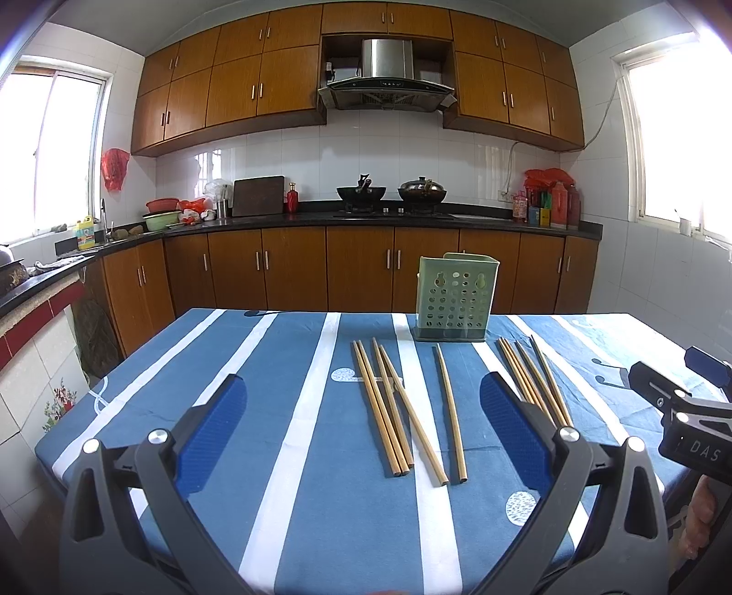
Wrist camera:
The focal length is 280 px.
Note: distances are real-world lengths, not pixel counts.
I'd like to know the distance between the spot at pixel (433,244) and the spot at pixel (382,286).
1.2 feet
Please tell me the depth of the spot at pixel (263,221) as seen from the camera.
5.0 feet
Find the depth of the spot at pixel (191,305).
5.4 feet
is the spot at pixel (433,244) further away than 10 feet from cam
no
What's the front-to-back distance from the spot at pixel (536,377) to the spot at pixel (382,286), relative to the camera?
4.2 feet
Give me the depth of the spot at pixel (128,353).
3.9 feet
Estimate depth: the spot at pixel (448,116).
5.4 feet
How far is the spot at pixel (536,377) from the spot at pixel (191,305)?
6.4 feet
